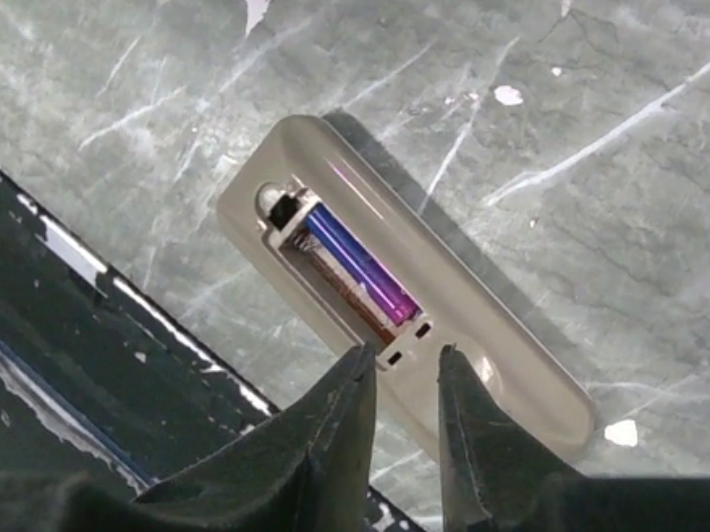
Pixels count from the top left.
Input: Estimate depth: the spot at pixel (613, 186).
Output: Estimated at 19.4 centimeters.
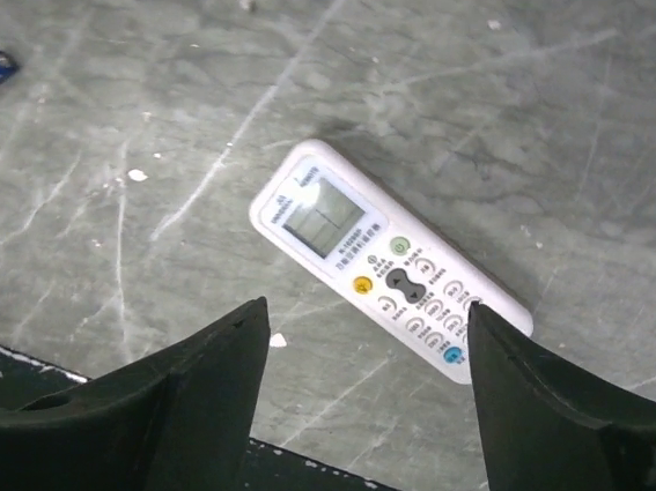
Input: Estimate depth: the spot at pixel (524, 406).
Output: Estimated at 8.4 centimeters.
